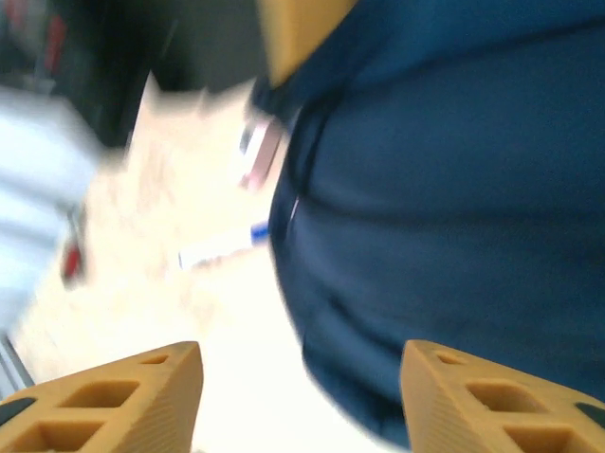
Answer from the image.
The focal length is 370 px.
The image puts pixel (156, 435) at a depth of 6.9 cm.
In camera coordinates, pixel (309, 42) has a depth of 13.6 cm.
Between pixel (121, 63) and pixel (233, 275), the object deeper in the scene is pixel (233, 275).
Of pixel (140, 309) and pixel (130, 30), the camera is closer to pixel (130, 30).
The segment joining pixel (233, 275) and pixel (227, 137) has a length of 18.1 cm.
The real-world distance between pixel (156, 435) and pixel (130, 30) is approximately 12.4 cm.
